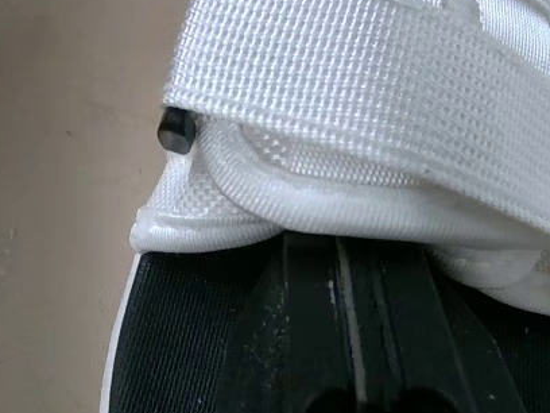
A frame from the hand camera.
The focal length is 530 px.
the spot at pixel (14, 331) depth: 11.1 centimetres.
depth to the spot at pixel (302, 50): 6.3 centimetres.
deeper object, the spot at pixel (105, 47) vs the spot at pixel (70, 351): The spot at pixel (105, 47).
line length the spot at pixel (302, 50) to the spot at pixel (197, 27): 1.4 centimetres.
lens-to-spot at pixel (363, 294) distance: 6.3 centimetres.
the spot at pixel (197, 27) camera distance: 6.6 centimetres.
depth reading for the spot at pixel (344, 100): 6.2 centimetres.
